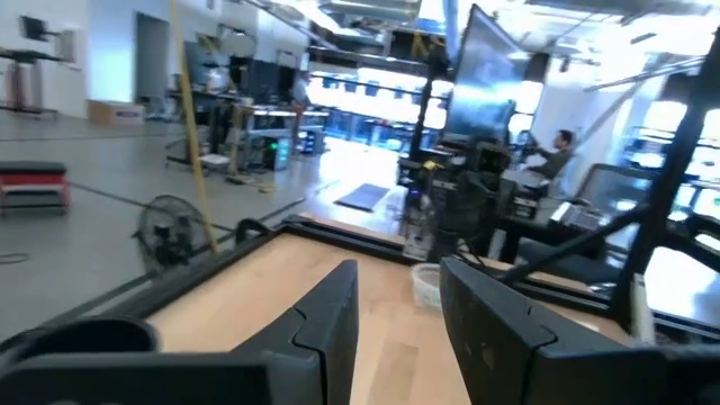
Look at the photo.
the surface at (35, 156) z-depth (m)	3.9
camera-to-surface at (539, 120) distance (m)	5.2
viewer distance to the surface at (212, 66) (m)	4.5
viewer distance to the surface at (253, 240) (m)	0.8
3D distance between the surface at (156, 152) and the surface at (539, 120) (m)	5.4
